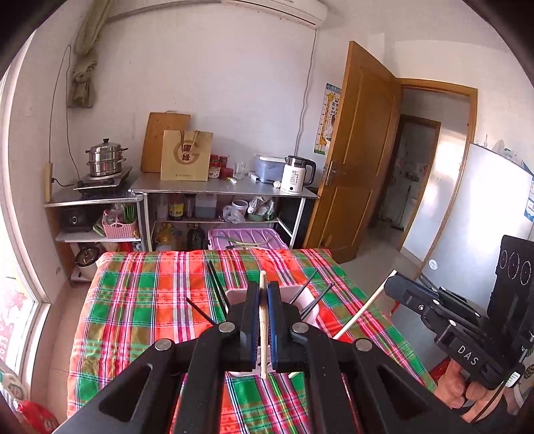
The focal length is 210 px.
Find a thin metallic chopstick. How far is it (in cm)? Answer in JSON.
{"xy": [308, 280], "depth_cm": 35.5}
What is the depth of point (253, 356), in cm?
6.8
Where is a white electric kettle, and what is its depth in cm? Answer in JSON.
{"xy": [295, 166], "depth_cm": 122.8}
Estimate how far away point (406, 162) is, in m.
2.928
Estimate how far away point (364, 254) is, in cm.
231.4
